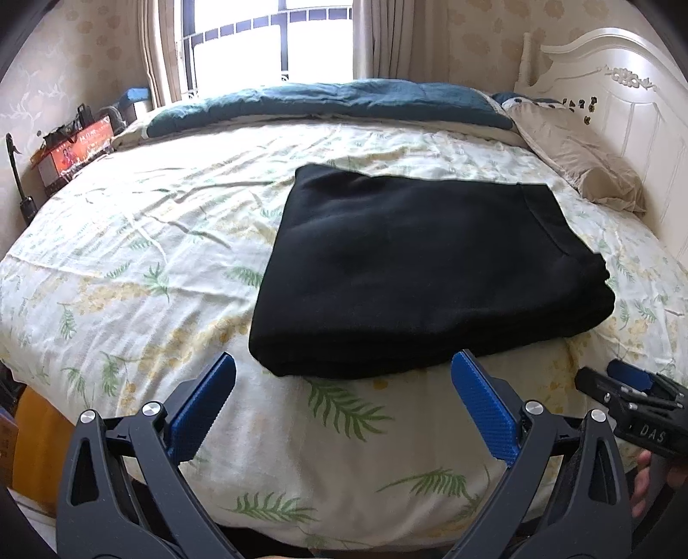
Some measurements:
true distance the point at (482, 293) to the floral bedsheet near (150, 267)	30.3 cm
range to the floral bedsheet near (150, 267)	22.9 cm
range to the teal blanket near (326, 100)	65.0 cm
farther from camera (the point at (342, 238) vs the point at (181, 208))	the point at (181, 208)
farther from lens, the point at (280, 410) or the point at (441, 103)	the point at (441, 103)
